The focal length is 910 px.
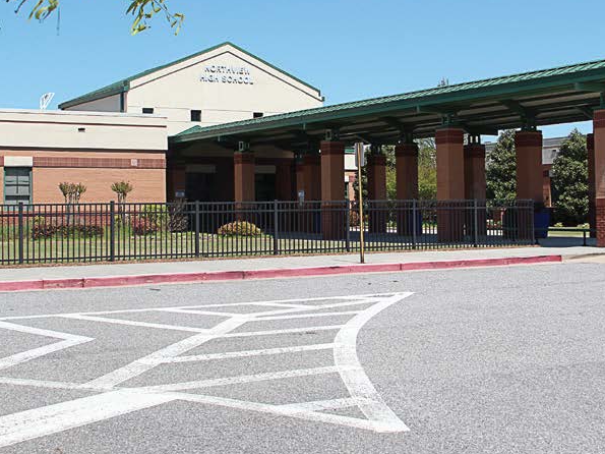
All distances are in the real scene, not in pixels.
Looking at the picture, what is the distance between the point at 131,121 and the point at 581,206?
2324 cm

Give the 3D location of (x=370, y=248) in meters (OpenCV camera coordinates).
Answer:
(1.97, 0.63, 26.52)

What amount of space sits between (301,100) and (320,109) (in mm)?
17317

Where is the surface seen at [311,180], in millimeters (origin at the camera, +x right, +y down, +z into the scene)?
(439, -2239, 43978)

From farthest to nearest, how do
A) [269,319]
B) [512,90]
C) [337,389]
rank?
[512,90] → [269,319] → [337,389]

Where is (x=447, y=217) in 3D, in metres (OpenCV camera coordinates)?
(4.50, -0.31, 28.29)

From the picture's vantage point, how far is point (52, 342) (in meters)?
10.2

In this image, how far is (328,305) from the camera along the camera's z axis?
44.4 feet

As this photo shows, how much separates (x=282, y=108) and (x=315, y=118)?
59.1 ft

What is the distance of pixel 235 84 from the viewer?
51.8 m

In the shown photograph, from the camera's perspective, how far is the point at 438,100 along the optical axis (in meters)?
29.2

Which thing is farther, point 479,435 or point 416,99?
point 416,99

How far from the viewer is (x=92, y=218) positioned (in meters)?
35.2

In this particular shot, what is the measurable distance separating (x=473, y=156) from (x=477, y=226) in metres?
11.3

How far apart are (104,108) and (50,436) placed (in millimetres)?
48354

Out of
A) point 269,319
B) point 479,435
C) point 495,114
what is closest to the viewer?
point 479,435

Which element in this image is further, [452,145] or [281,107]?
[281,107]

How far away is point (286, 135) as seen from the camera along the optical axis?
140ft

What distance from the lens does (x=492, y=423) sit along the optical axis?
6.50 metres

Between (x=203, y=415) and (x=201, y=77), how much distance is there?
45354mm

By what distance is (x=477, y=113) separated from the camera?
1360 inches

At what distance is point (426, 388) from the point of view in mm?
7631

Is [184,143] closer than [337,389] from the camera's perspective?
No
